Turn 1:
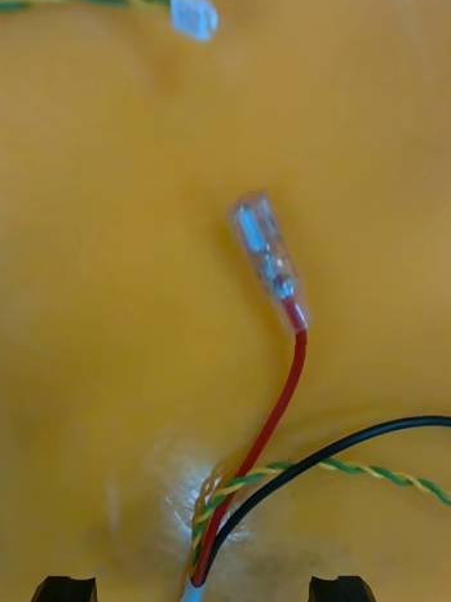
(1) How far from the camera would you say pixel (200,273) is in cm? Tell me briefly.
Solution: The distance between the lens and pixel (200,273) is 8.5 cm.
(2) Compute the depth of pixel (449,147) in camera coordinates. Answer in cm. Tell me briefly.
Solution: The camera sees pixel (449,147) at a depth of 8.3 cm.
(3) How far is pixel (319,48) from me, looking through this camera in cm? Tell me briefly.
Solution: The z-distance from the camera to pixel (319,48) is 7.6 cm.
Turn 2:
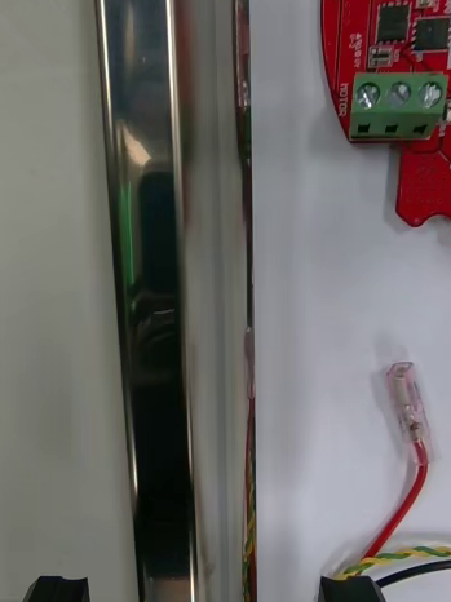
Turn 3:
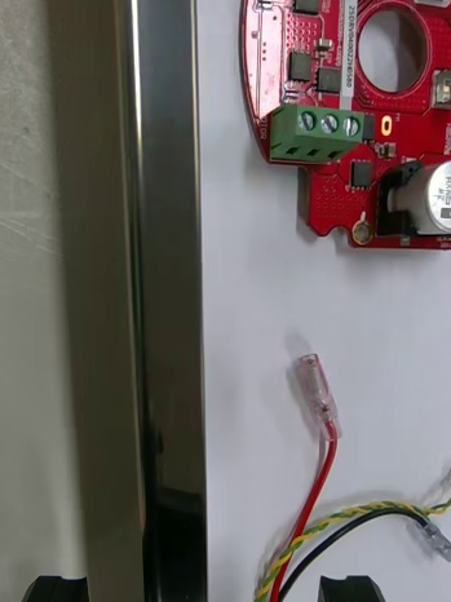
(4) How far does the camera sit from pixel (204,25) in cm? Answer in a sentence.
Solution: In this image, the depth of pixel (204,25) is roughly 11.3 cm.
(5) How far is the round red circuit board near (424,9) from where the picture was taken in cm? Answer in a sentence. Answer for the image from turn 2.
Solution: The picture puts the round red circuit board near (424,9) at a depth of 9.8 cm.
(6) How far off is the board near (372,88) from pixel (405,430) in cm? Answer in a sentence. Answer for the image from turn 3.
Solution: The 3D distance between pixel (405,430) and the board near (372,88) comes to 9.9 cm.
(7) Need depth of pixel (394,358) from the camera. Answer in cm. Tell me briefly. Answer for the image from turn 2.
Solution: Pixel (394,358) has a depth from the camera of 11.4 cm.
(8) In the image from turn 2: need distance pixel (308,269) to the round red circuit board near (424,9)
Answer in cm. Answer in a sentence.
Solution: distance from pixel (308,269) to the round red circuit board near (424,9) is roughly 5.1 cm
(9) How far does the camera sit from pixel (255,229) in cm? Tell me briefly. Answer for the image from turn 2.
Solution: Pixel (255,229) appears at a camera distance of 10.9 cm.
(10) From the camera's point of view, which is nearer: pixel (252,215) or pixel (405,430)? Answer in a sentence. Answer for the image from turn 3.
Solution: Of pixel (252,215) and pixel (405,430), the camera is closer to pixel (252,215).
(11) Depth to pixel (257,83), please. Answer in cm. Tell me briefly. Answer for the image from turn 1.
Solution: The distance between the lens and pixel (257,83) is 7.7 cm.
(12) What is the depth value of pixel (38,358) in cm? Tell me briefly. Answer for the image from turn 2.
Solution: The camera is separated from pixel (38,358) by 11.6 cm.
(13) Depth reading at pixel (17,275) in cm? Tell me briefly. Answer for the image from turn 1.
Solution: Pixel (17,275) appears at a camera distance of 8.2 cm.
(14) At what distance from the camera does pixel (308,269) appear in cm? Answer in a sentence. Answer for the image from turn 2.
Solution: The distance between the camera and pixel (308,269) comes out to 11.0 cm.
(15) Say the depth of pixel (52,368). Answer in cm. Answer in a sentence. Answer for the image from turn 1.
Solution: The distance between the camera and pixel (52,368) comes out to 8.9 cm.
